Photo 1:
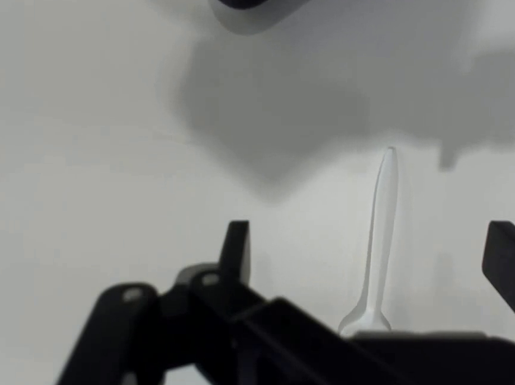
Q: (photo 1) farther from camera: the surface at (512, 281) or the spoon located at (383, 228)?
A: the spoon located at (383, 228)
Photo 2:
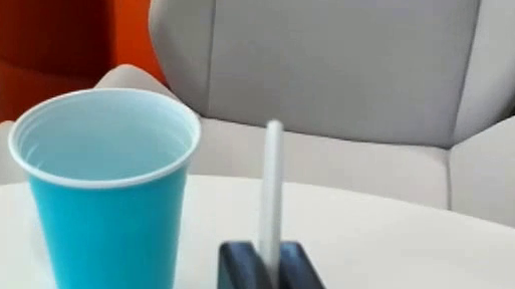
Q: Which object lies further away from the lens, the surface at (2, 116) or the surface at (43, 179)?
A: the surface at (2, 116)
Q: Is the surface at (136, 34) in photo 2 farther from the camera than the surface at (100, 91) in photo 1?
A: yes
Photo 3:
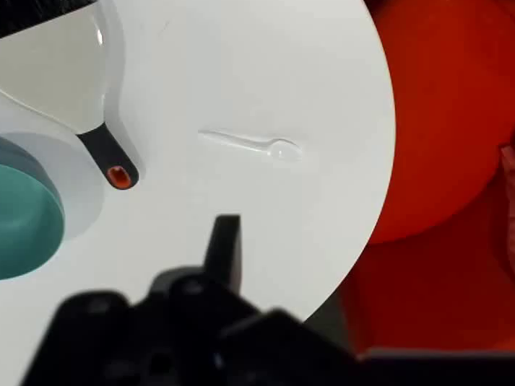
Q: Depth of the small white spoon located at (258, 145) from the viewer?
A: 70.0 centimeters
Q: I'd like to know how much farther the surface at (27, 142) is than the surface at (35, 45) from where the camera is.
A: 8.6 centimeters
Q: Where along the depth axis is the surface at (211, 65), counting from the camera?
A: 62.0 centimeters
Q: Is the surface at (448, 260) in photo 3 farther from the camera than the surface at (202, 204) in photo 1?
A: yes
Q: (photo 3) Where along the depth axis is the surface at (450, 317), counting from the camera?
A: 115.5 centimeters
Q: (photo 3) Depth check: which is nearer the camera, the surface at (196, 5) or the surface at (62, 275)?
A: the surface at (196, 5)
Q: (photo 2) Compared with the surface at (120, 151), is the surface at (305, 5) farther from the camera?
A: yes
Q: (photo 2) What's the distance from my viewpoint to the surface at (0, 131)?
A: 89.1 centimeters
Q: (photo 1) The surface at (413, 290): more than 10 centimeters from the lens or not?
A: yes
